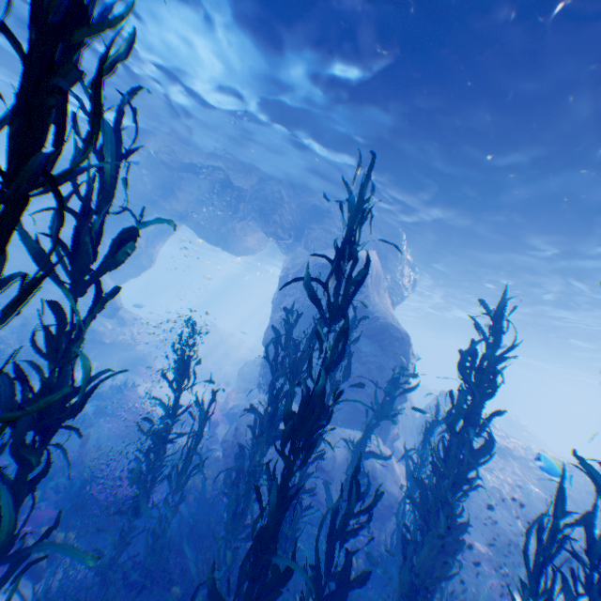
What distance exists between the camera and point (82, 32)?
167 cm

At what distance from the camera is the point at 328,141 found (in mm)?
10711

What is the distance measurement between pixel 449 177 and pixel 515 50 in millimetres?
4601

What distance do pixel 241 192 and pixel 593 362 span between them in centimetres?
3901

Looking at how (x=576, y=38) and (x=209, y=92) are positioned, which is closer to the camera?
(x=576, y=38)

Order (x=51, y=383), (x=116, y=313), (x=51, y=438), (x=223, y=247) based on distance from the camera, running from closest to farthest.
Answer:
(x=51, y=383) → (x=51, y=438) → (x=116, y=313) → (x=223, y=247)

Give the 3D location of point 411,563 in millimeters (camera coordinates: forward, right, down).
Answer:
(5477, 2028, 4801)

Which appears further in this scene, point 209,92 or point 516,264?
point 516,264

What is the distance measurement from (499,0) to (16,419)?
337 inches

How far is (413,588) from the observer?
545 cm

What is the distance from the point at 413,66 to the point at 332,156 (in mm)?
4705

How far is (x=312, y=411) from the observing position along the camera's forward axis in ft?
13.4

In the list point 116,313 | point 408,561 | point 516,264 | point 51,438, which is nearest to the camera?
point 51,438

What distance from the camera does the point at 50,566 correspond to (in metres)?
6.39

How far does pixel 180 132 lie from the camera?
13633 mm

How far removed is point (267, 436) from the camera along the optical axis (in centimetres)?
599

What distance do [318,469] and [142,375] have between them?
14382 millimetres

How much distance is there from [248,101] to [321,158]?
10.8 ft

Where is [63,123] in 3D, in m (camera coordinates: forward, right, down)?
(1.83, -1.44, -1.08)

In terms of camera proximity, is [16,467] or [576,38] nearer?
[576,38]

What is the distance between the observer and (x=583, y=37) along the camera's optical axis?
543 cm

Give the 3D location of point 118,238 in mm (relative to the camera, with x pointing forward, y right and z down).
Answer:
(3266, -1975, -668)

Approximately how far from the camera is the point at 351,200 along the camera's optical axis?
429 centimetres
